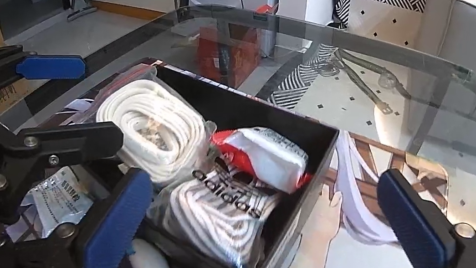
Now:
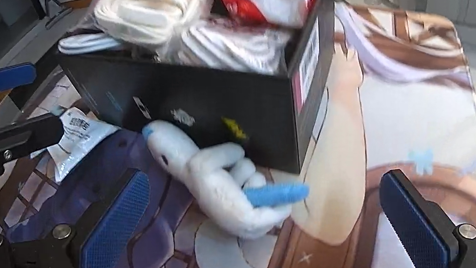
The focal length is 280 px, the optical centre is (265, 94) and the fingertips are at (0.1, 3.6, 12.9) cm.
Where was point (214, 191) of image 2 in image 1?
out of view
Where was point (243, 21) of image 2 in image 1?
[236, 173]
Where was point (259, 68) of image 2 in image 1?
[232, 256]
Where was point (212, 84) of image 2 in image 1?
[189, 256]
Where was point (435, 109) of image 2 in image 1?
out of view
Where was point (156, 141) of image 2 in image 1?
[136, 262]
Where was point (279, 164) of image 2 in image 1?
out of view
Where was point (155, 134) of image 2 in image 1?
[136, 255]
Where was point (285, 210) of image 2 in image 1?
out of view
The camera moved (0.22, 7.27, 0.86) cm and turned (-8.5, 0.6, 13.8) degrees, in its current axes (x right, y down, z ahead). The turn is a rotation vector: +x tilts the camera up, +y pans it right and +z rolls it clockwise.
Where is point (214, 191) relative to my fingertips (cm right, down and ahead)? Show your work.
In image 1: out of view, so can't triangulate
Depth by eye ≈ 11.6 cm
Right of the camera ≈ -2.2 cm
Down from the camera ≈ 4.2 cm
From the fingertips = (right, down, depth) - fingertips = (-2.2, 4.2, 11.6) - (0.1, 3.6, 12.9) = (-2.3, 0.6, -1.3) cm
Would the fingertips close on that exact spot? maybe
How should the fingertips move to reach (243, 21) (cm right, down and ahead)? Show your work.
In image 1: (236, 173)
Lens distortion: small
Without the rotation = (236, 173) rotated by (8.5, -0.6, -13.8) degrees = (248, 135)
Shift in y = 135 - 21 = 114 px
Pixels from centre = 135 - 94 = 41 px
Depth = (focal length × move down - pixels from centre × move ahead) / shift = (280 × 7.27 - 41 × 0.86) / 114 = (2035.6 - 35.26) / 114 = 2000.34 / 114 = 17.5 cm
Right of the camera = (x - centre x) × depth / focal length = (243 - 265) × 17.5 / 280 = -1.4 cm
Down from the camera = (y - centre y) × depth / focal length = (21 - 94) × 17.5 / 280 = -4.6 cm
From the fingertips = (right, down, depth) - fingertips = (-1.4, -4.6, 17.5) - (0.1, 3.6, 12.9) = (-1.5, -8.2, 4.6) cm
Would the fingertips close on that exact spot? no
